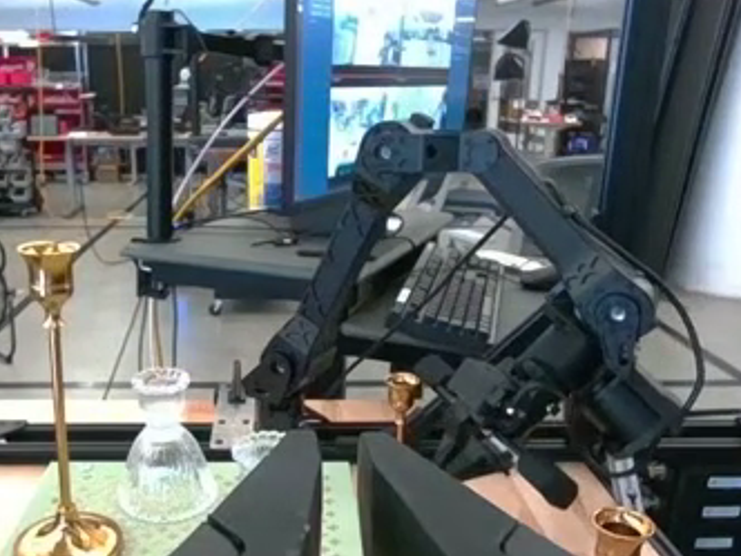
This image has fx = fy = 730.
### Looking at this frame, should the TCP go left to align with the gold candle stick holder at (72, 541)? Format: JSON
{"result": true}

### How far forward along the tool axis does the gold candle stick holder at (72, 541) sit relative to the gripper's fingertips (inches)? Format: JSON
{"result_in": 11.0}

